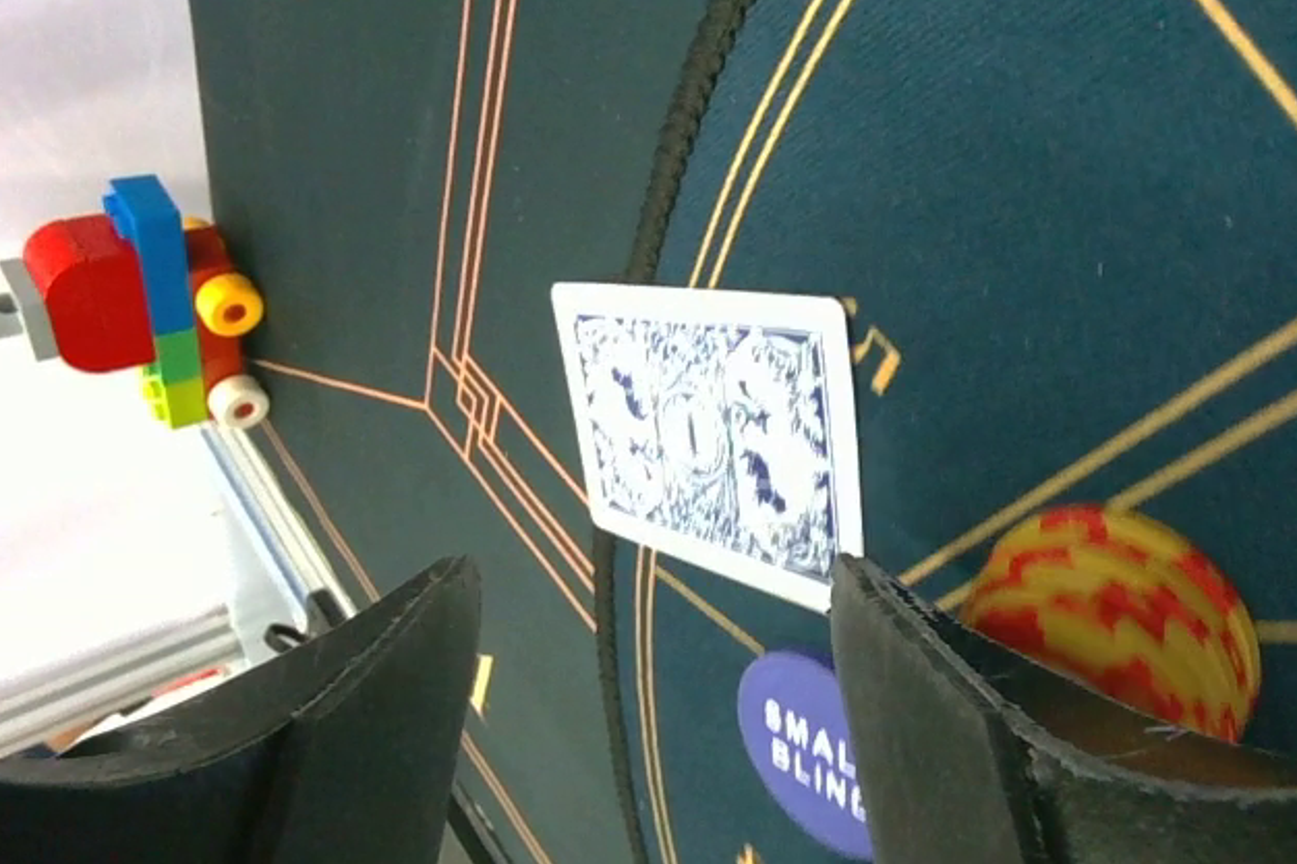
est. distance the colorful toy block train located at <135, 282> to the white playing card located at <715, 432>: 32.5 cm.
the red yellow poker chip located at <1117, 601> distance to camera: 11.5 cm.
